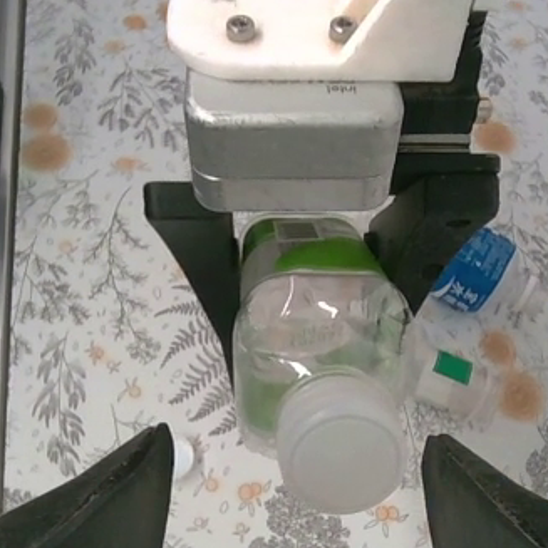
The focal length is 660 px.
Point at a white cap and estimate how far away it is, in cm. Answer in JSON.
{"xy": [341, 441], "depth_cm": 15.9}
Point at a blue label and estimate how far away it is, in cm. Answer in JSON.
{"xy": [466, 282], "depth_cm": 49.2}
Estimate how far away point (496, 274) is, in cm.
48.7
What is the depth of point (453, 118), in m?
0.133
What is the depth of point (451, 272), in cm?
49.3
